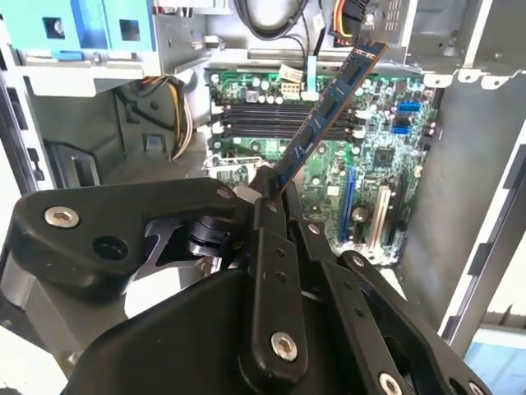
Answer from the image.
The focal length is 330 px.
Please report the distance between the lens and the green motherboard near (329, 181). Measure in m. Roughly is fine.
The depth is 0.39m.

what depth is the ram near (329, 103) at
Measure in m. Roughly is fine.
0.14m or so.

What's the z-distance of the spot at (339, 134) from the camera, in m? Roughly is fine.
It's about 0.35m away.

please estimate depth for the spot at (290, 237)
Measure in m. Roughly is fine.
0.12m, roughly.

